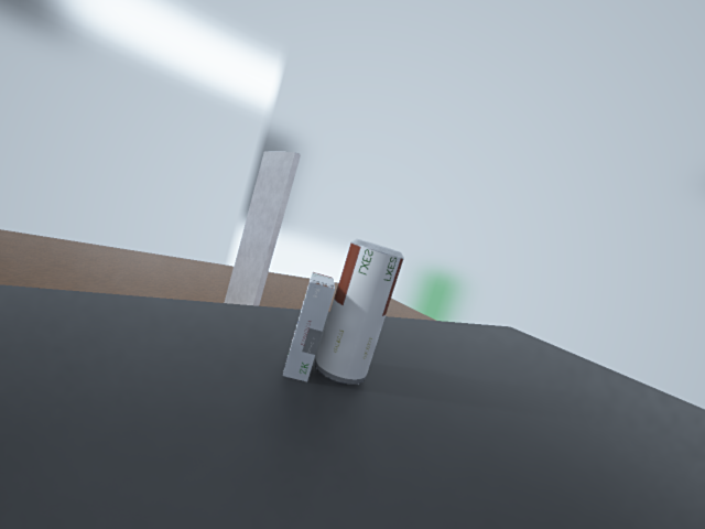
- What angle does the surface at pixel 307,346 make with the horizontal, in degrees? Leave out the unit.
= 90
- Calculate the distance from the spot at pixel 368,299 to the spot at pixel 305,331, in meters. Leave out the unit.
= 0.06
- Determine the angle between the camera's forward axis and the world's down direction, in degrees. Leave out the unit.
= 84
